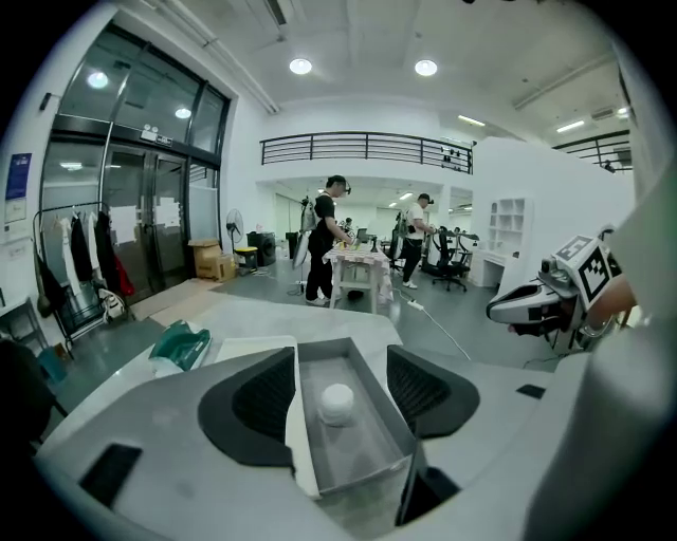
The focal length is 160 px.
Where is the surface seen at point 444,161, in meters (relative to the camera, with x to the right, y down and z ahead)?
(2.798, -2.992, 3.379)

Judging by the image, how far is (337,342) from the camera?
0.312 m

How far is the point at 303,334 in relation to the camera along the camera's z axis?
397mm

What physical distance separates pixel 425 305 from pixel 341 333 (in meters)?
2.030

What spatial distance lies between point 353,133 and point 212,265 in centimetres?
450.2

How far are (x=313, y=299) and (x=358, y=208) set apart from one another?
4.809 metres

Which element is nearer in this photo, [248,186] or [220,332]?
[220,332]

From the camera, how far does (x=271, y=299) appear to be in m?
2.104

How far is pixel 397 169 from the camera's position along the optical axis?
3425 mm

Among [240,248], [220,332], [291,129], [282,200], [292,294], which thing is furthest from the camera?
[282,200]

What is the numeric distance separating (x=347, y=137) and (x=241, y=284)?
433.6 centimetres

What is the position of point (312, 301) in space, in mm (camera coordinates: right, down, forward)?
(-380, 403, 2048)

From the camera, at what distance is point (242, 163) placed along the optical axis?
10.375 feet

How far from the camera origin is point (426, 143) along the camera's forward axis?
10.884 feet

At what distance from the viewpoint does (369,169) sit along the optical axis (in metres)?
3.507

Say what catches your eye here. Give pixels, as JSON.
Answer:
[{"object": "grey box", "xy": [347, 450]}]

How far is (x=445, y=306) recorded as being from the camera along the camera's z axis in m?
1.998

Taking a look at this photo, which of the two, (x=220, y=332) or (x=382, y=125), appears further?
(x=382, y=125)
